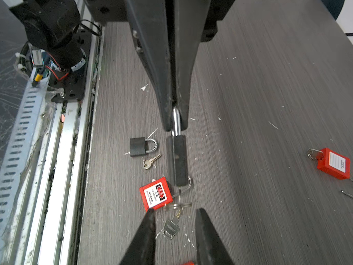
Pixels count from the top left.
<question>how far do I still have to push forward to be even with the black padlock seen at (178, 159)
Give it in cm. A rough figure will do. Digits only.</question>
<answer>2</answer>
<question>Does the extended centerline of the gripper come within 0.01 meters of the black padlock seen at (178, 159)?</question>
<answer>no</answer>
